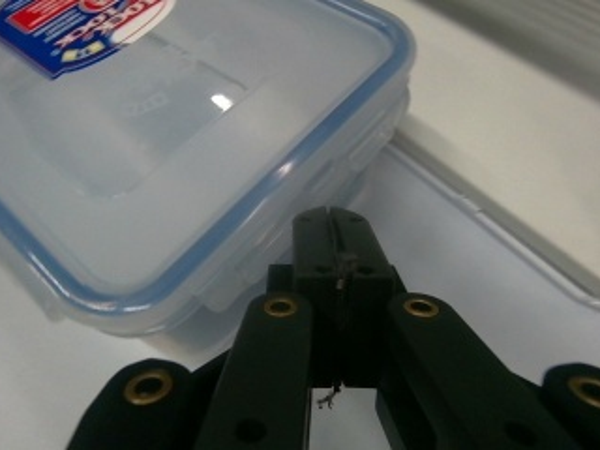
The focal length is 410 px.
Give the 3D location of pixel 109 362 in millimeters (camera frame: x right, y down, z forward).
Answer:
(-65, 47, 136)

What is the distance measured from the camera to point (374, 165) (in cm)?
17.5

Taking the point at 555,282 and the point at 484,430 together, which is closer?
the point at 484,430

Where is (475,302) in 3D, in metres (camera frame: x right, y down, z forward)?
(0.061, 0.027, 0.145)

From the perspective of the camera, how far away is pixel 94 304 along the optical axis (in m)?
0.104

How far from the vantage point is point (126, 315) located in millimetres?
104

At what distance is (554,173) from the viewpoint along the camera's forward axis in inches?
6.42

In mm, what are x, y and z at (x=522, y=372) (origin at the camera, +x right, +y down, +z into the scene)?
(72, 48, 133)

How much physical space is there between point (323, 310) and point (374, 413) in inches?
2.67

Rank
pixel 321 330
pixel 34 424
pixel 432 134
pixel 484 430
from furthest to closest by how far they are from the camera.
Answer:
pixel 432 134
pixel 34 424
pixel 321 330
pixel 484 430

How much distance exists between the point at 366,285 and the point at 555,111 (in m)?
0.154

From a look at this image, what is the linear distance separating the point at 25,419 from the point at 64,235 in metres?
0.064

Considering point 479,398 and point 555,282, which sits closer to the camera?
point 479,398

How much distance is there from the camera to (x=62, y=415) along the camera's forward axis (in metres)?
0.128

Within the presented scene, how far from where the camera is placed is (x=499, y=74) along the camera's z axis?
19.1 cm

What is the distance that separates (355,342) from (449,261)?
8.7 cm

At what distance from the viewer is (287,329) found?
0.220 ft

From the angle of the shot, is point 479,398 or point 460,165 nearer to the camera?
point 479,398

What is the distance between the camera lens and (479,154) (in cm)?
16.9

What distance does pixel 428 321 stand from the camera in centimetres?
7.0

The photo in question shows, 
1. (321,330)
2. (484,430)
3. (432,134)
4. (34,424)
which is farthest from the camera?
(432,134)

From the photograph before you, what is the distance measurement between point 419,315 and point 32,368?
13.4 cm

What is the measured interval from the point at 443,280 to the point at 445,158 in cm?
5.2
